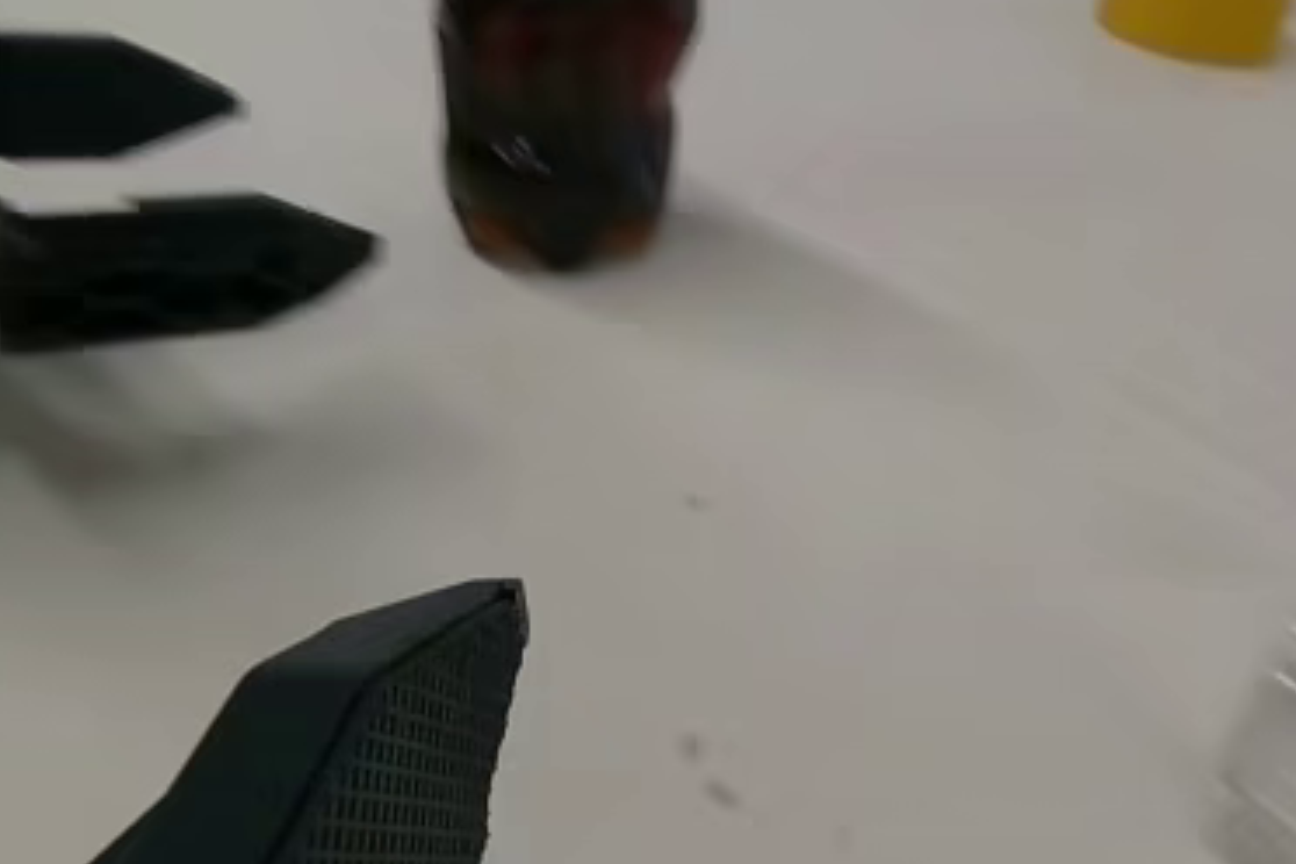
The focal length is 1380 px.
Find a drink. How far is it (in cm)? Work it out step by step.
Location: (566, 19)
Edges: (443, 69), (672, 89)
Size in the image = √((672 - 443)² + (89 - 69)²) = 230 px
Actual size ≈ 5.7 cm
Depth = focal length × actual size / size in the image = 1380 × 5.7 / 230 = 34.2 cm
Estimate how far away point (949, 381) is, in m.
0.358
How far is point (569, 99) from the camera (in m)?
0.338
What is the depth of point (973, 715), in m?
0.263
